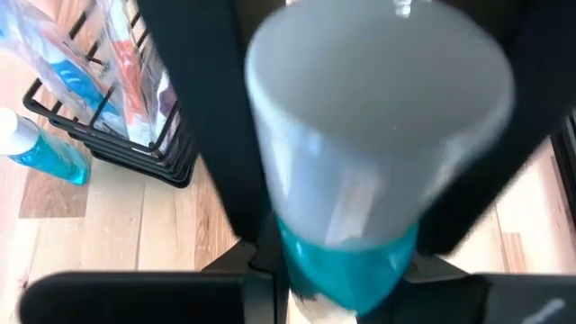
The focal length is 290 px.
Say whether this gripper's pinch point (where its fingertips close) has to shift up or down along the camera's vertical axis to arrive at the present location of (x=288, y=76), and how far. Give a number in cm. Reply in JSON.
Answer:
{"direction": "up", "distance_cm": 2.9}

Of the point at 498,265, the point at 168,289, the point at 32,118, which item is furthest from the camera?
the point at 498,265

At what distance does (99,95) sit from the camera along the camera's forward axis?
0.16 meters

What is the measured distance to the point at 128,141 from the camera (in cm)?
17.1

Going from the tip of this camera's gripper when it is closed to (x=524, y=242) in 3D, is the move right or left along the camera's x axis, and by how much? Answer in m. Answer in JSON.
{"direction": "right", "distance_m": 0.237}

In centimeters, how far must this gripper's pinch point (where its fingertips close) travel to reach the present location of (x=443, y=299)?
6.7

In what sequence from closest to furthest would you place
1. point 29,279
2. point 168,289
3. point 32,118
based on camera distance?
1. point 168,289
2. point 29,279
3. point 32,118

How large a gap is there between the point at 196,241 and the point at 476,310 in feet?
0.78

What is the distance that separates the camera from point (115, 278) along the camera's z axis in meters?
0.04

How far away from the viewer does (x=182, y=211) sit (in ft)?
0.82

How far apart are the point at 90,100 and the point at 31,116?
0.14 metres

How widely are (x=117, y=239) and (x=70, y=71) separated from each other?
0.15 meters

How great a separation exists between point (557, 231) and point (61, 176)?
47.8 cm

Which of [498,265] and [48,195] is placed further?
[498,265]

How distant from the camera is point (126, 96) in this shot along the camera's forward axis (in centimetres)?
16.4

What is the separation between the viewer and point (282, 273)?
72 millimetres

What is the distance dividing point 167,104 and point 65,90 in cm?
4.8

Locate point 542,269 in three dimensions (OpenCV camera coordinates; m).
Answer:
(0.262, 0.110, 0.298)

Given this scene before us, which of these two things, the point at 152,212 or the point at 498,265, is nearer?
the point at 152,212

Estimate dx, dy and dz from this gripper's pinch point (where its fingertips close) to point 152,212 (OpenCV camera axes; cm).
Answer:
(-12.4, 2.3, 13.5)

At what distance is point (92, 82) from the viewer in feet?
0.49

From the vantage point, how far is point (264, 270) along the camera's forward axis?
0.197 feet

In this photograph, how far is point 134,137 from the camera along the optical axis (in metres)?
0.19

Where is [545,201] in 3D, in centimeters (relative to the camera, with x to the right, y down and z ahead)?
(28.6, 4.2, 32.0)

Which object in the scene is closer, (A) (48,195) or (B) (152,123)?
(B) (152,123)

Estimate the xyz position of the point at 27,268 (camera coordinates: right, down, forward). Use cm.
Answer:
(-19.7, 8.0, 21.9)

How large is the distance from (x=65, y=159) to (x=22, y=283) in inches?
3.86
